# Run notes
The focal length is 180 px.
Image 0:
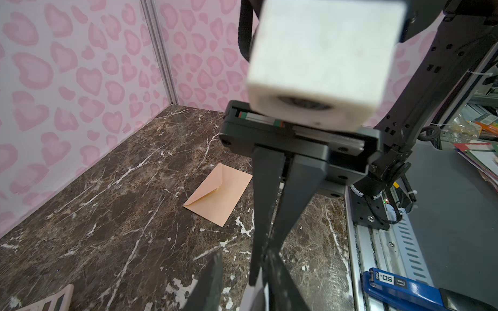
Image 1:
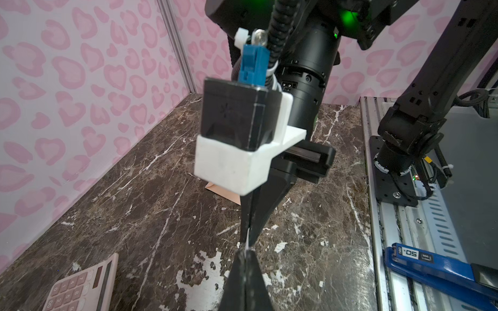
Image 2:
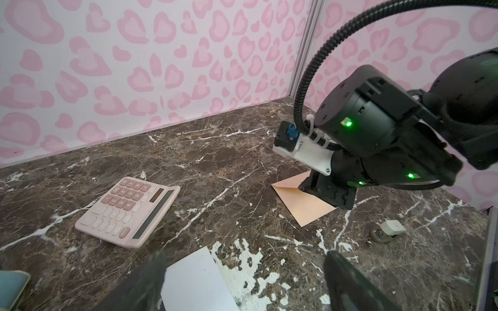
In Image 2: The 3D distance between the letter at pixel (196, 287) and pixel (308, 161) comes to 10 inches.
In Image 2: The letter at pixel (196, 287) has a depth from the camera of 11 inches.
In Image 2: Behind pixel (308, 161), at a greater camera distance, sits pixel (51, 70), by 4 inches.
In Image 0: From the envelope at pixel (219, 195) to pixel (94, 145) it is 17 inches.
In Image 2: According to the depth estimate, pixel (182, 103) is 23 inches from the camera.
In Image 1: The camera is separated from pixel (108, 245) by 15 inches.
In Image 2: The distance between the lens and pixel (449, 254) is 15 inches.
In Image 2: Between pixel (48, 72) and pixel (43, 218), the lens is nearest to pixel (43, 218).
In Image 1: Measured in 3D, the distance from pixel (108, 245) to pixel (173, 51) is 28 inches.
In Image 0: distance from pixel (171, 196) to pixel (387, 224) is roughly 20 inches
